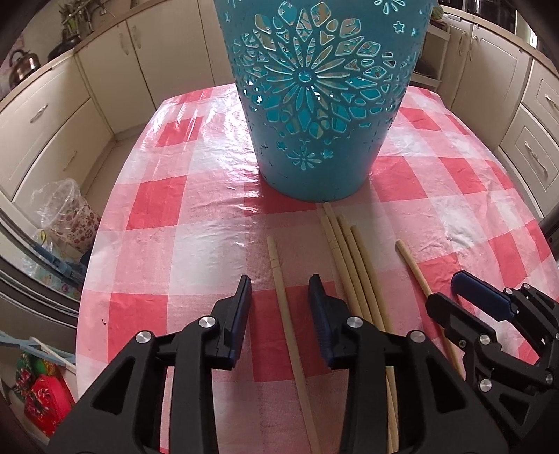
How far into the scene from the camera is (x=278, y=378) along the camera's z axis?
9.9cm

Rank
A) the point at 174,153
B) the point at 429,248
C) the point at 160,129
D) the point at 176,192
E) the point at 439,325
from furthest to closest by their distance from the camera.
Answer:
the point at 160,129
the point at 174,153
the point at 176,192
the point at 429,248
the point at 439,325

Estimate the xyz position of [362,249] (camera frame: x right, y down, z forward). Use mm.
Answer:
(58, 15, 140)

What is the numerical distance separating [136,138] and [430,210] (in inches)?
56.80

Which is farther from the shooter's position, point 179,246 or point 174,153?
point 174,153

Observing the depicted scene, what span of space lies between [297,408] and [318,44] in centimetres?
17.6

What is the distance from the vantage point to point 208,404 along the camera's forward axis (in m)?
0.044

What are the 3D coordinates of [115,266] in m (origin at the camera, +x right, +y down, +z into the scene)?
(-0.132, 0.032, 0.136)

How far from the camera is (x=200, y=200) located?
0.554 ft

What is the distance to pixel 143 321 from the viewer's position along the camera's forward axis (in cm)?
11.5

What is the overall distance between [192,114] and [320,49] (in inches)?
9.50

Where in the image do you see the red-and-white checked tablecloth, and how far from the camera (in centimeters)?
[174,209], 16.6 centimeters

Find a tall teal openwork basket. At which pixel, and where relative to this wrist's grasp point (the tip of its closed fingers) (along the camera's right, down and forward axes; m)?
(313,104), offset (0.018, -0.094, -0.040)

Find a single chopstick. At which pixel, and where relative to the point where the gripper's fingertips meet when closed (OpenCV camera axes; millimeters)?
(276, 264), offset (0, -10, 7)

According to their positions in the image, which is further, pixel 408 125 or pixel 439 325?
pixel 408 125

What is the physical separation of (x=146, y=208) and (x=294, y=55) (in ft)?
0.552

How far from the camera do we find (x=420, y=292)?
4.69 inches

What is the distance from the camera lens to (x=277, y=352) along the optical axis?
0.352ft

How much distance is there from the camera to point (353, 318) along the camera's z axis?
0.079 m

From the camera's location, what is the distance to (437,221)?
5.81 inches
